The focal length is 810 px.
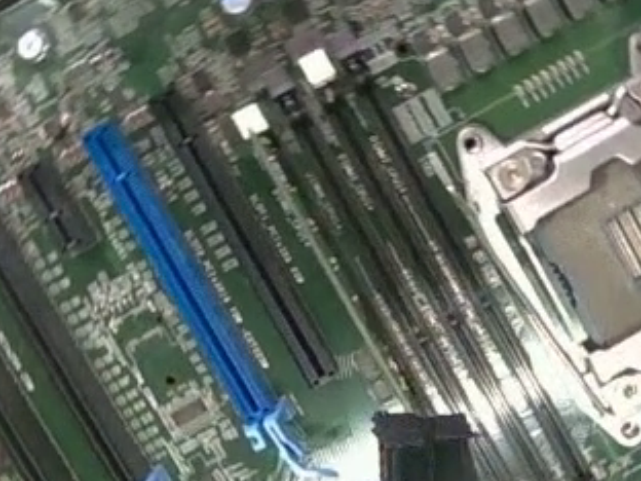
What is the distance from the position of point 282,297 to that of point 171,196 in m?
0.042

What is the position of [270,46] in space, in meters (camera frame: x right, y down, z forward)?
(-0.014, -0.054, 0.222)

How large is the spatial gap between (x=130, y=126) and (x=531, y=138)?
0.363 ft

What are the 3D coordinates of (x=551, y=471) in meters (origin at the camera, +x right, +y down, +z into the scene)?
(0.066, 0.066, 0.231)

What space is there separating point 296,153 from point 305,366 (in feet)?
0.191

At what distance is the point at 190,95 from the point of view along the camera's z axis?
22.5cm

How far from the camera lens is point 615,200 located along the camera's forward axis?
0.219m

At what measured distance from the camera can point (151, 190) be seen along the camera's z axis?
227 mm

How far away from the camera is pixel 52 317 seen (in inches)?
9.17

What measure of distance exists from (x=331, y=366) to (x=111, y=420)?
6.4 centimetres

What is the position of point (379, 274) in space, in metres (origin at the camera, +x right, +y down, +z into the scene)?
(0.017, 0.009, 0.226)

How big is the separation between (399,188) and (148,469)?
0.106m

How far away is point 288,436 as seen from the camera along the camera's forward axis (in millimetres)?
222

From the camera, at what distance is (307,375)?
22.1cm

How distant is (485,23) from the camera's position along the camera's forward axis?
0.217 m

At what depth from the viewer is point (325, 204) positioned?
226mm

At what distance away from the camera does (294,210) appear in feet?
0.743

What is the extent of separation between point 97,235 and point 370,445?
9.7 centimetres
